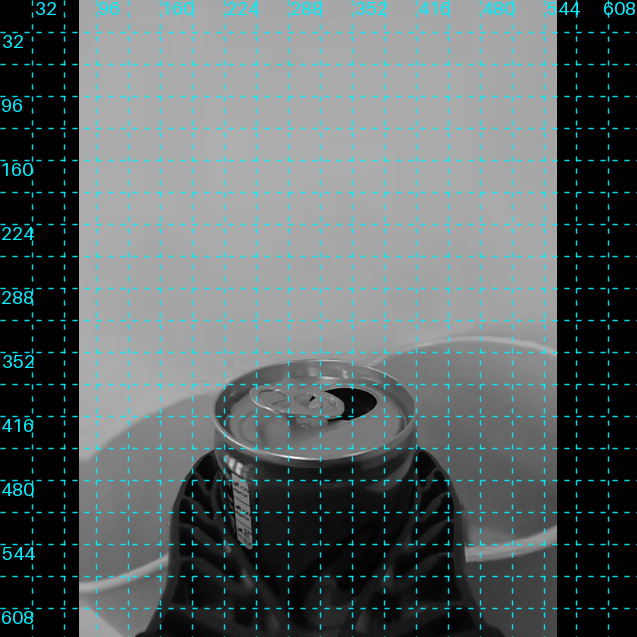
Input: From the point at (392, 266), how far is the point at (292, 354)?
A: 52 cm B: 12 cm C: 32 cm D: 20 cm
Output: B
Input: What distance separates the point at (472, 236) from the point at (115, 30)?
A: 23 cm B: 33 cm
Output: B
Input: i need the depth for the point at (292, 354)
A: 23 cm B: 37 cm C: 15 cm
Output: B
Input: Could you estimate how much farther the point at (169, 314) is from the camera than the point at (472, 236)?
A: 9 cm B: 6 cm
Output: B
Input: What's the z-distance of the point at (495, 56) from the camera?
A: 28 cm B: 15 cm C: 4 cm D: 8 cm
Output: A
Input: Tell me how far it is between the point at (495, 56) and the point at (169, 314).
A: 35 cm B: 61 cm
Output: A
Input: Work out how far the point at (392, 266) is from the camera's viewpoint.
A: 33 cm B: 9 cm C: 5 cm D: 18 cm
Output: A
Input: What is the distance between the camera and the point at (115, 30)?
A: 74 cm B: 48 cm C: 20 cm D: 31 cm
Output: D
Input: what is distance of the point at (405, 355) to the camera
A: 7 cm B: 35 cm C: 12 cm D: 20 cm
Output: B
